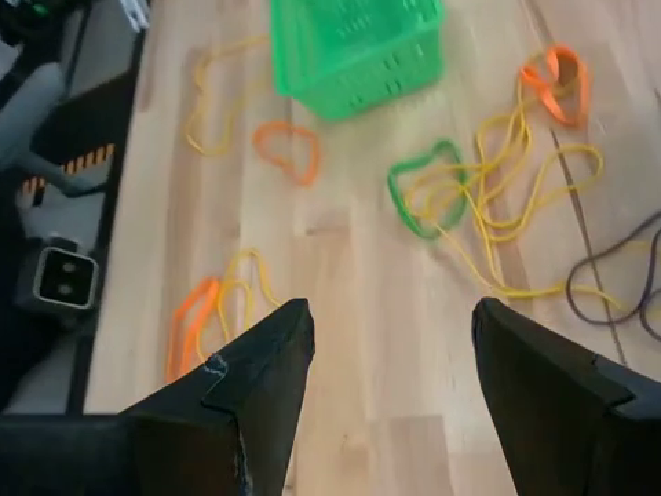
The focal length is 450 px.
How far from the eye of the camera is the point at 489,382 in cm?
9.4

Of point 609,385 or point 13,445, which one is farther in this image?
point 609,385

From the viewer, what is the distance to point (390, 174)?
0.290 m

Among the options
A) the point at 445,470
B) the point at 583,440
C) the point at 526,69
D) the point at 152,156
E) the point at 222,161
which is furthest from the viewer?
the point at 152,156

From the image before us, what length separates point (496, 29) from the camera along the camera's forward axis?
0.294m

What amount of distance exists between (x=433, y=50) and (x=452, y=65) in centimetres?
3.4

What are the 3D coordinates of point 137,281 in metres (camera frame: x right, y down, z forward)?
(-0.156, 0.027, 0.373)

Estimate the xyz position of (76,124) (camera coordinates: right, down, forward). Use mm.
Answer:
(-1263, -615, 2296)

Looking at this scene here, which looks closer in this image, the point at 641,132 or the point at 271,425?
the point at 271,425

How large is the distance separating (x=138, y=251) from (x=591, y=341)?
1.111ft

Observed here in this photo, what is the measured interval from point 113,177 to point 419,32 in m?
0.323

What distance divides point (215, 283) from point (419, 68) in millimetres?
205

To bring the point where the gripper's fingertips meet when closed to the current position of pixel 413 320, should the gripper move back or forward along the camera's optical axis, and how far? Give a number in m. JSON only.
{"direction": "forward", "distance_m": 0.144}

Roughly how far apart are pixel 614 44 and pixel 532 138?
2.90 inches

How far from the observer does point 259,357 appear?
2.94 inches

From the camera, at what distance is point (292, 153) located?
34.1 cm

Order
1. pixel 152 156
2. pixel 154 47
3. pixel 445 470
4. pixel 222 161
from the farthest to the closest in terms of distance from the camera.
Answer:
1. pixel 154 47
2. pixel 152 156
3. pixel 222 161
4. pixel 445 470

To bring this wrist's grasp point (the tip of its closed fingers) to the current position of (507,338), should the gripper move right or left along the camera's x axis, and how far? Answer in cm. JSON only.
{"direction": "right", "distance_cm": 1.7}

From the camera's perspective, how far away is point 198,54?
1.466 ft

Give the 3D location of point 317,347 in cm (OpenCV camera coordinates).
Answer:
(-0.8, 6.1, 27.5)

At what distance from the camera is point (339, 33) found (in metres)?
0.361

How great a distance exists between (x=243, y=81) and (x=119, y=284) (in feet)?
0.665

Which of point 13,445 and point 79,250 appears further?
point 79,250

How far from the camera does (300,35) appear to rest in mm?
344

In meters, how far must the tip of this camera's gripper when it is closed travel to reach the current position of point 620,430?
0.057

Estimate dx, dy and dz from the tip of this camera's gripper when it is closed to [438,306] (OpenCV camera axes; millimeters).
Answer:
(44, 15, 140)

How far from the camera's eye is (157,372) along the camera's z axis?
1.080ft
